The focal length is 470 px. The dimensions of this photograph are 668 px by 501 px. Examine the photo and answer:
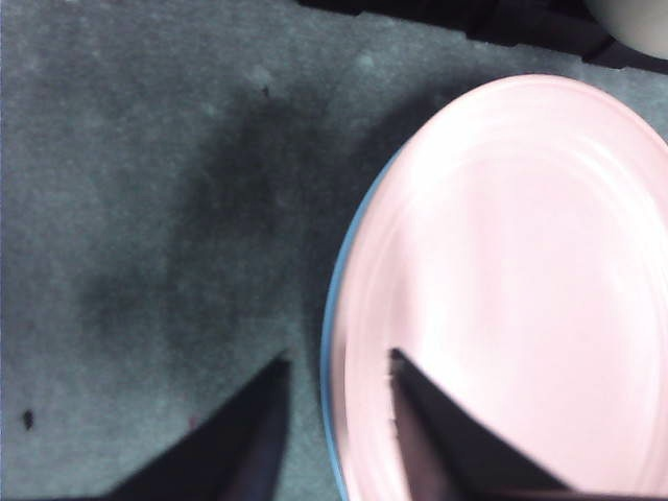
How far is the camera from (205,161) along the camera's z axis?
155 millimetres

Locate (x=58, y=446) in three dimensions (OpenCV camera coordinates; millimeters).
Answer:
(-78, 54, 132)

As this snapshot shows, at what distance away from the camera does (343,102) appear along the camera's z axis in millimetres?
177

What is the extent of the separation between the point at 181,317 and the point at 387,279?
6.7 centimetres

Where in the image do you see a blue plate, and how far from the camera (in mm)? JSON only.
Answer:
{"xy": [331, 314], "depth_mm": 138}

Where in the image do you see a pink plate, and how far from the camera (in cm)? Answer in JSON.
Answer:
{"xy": [522, 283], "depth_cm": 19.5}

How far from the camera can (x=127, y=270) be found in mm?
143

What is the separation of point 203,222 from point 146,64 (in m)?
0.053

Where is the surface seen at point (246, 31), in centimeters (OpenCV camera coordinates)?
(-3.3, -7.6, 16.6)

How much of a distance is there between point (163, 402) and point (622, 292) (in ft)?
0.654

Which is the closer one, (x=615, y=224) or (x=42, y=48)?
(x=42, y=48)

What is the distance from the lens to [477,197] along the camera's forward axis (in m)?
0.182

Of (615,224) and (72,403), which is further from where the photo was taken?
(615,224)

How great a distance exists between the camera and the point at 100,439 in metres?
0.136

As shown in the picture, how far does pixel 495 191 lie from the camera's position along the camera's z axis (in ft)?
0.610

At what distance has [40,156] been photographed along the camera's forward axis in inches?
5.40

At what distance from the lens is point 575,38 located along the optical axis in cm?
21.3

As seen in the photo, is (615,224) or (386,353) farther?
(615,224)

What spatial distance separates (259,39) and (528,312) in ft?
0.487
